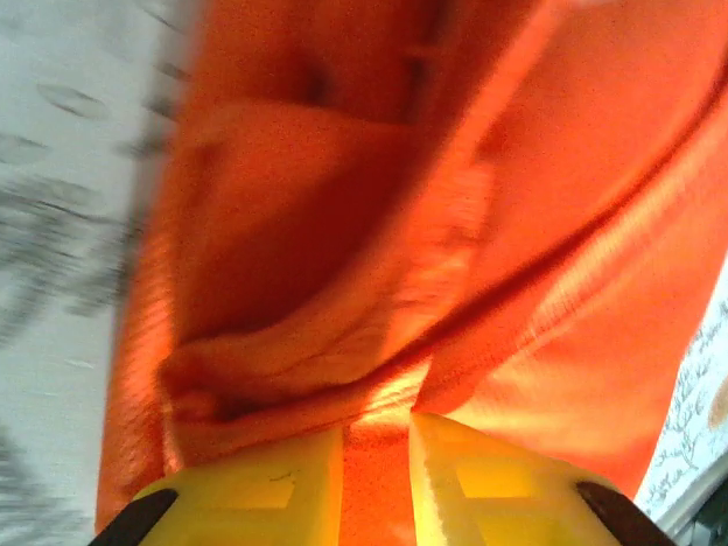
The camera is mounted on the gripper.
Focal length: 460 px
**Question:** What's the depth of the point at column 481, row 130 in this frame (centimetres)?
**Answer:** 9.1 cm

**Question:** Between the point at column 338, row 414 and the point at column 121, row 320, how far is it (centimetres)?
**Answer:** 4.4 cm

**Question:** So how far away from us is the point at column 510, row 132 in this picture (centimetres)?
**Answer:** 9.6 cm

